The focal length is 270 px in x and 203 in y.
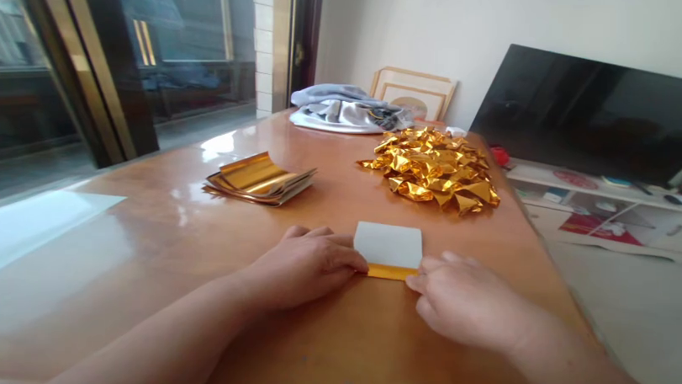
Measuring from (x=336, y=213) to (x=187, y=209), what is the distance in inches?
9.10

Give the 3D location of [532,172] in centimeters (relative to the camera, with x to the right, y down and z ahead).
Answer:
(108.6, -13.3, 133.1)

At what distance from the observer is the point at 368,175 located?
0.657 metres

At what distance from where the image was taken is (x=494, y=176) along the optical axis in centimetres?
68.8

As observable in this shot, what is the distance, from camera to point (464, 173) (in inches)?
22.86

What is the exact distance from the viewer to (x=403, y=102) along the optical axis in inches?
58.87

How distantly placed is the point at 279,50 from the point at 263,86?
0.988 ft

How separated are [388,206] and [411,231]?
11.3 cm

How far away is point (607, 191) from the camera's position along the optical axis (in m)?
1.230

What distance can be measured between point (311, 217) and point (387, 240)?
0.144 m

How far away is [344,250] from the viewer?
0.338m

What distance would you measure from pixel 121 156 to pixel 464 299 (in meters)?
0.964

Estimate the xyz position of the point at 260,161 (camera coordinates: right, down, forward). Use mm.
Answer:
(-156, -87, 592)

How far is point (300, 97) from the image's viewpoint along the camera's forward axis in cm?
103.1

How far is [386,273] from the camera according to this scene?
38.7 centimetres

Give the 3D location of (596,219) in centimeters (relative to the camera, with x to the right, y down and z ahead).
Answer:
(165.8, 26.4, 148.9)

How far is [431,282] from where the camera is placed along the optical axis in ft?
0.914
